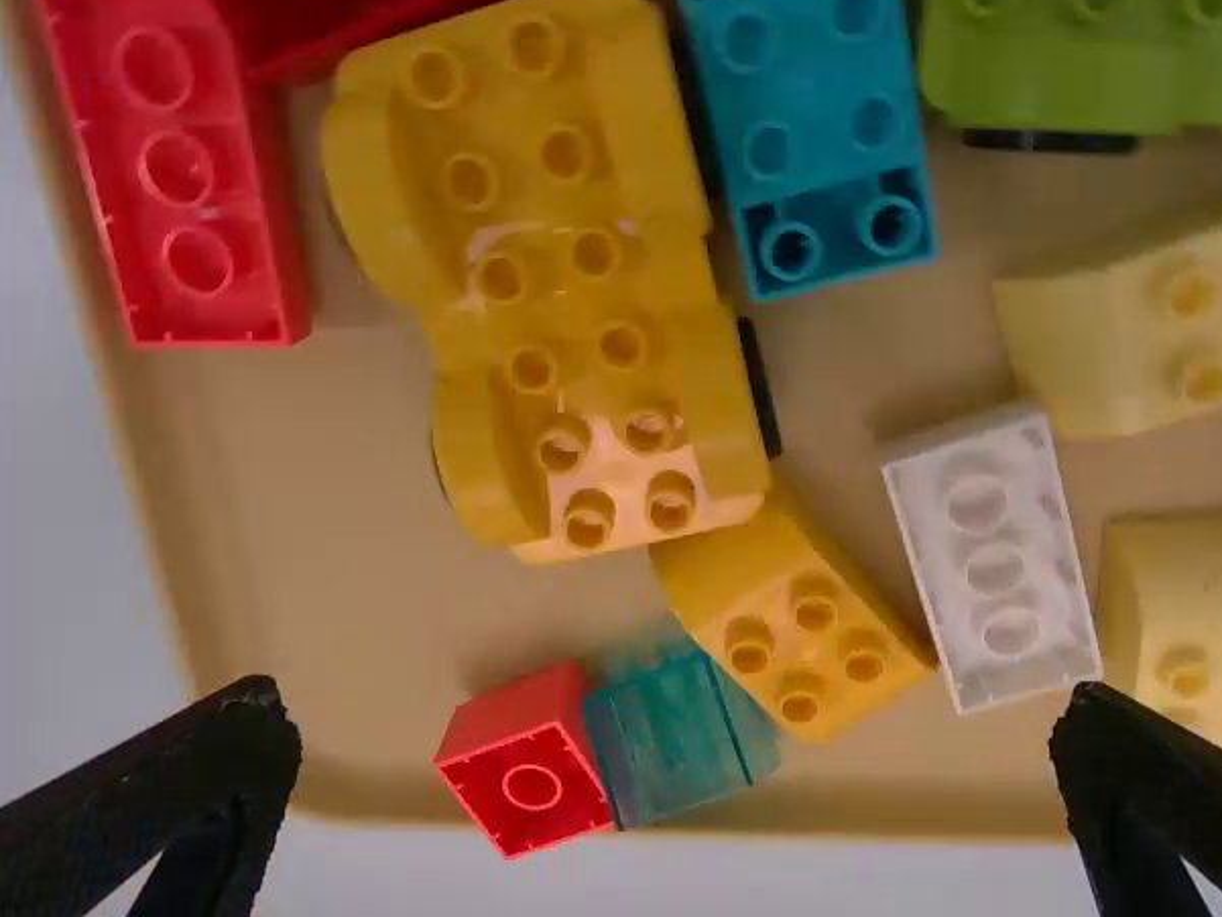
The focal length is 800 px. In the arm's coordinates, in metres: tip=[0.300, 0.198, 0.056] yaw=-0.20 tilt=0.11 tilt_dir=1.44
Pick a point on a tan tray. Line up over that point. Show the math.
Tan tray: at (318, 566)
Going straight down, the gripper lands at: (673, 518)
Error right in the image ≈ -0.082 m
Error up in the image ≈ -0.025 m
Image right, in the arm's axes = (cos(yaw), sin(yaw)) = (cos(-0.20), sin(-0.20)) = (0.980, -0.199)
Image up, in the arm's axes = (-sin(yaw), cos(yaw)) = (0.199, 0.980)
Move = error right × image right + error up × image up = -0.082 × (0.980, -0.199) + (-0.025) × (0.199, 0.980) = (-0.085, -0.008) m
New position = tip + move = (0.300, 0.198) + (-0.085, -0.008) = (0.215, 0.190) m
Distance to move = √((-0.085)² + (-0.008)²) = 0.085 m
Lined up already (within 0.02 m)? 0.085 ≥ 0.02, so no
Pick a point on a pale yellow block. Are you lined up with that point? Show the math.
Pale yellow block: at (1164, 326)
Going straight down, the gripper lands at: (673, 518)
Error right in the image ≈ 0.085 m
Error up in the image ≈ 0.036 m
Image right, in the arm's axes = (cos(yaw), sin(yaw)) = (cos(-0.20), sin(-0.20)) = (0.980, -0.199)
Image up, in the arm's axes = (-sin(yaw), cos(yaw)) = (0.199, 0.980)
Move = error right × image right + error up × image up = 0.085 × (0.980, -0.199) + 0.036 × (0.199, 0.980) = (0.090, 0.018) m
New position = tip + move = (0.300, 0.198) + (0.090, 0.018) = (0.390, 0.216) m
Distance to move = √(0.090² + 0.018²) = 0.092 m
Lined up (within 0.02 m)? 0.092 ≥ 0.02, so no
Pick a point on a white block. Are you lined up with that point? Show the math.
White block: at (972, 484)
Going straight down, the gripper lands at: (673, 518)
Error right in the image ≈ 0.059 m
Error up in the image ≈ 0.002 m
Image right, in the arm's axes = (cos(yaw), sin(yaw)) = (cos(-0.20), sin(-0.20)) = (0.980, -0.199)
Image up, in the arm's axes = (-sin(yaw), cos(yaw)) = (0.199, 0.980)
Move = error right × image right + error up × image up = 0.059 × (0.980, -0.199) + 0.002 × (0.199, 0.980) = (0.058, -0.010) m
New position = tip + move = (0.300, 0.198) + (0.058, -0.010) = (0.358, 0.188) m
Distance to move = √(0.058² + (-0.010)²) = 0.059 m
Lined up (within 0.02 m)? 0.059 ≥ 0.02, so no
